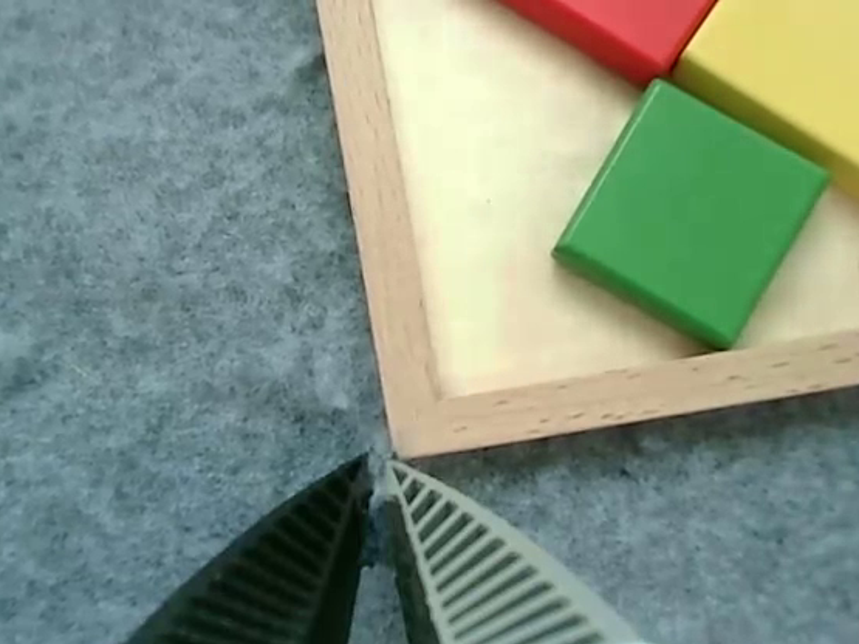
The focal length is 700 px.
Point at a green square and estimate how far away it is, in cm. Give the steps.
Pixel: (691, 215)
Edge pixels: (639, 305), (743, 125)
Span in pixels = √((743 - 639)² + (305 - 125)²) = 208 px
Physical span ≈ 3.5 cm
Distance from the camera = focal length · physical span / span in pixels = 700 · 3.5 / 208 = 11.8 cm
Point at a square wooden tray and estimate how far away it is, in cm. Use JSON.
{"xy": [477, 124], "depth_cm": 13.1}
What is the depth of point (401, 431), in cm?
12.3
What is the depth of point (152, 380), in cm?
13.5
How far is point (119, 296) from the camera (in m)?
0.137
